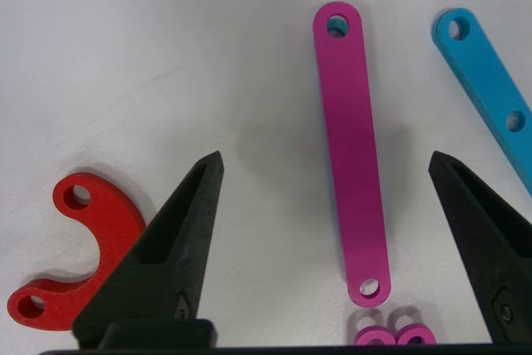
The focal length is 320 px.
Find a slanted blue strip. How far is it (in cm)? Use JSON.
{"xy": [507, 110], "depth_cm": 14.7}
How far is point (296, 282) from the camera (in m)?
0.15
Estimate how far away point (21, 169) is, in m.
0.13
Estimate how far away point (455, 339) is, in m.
0.16
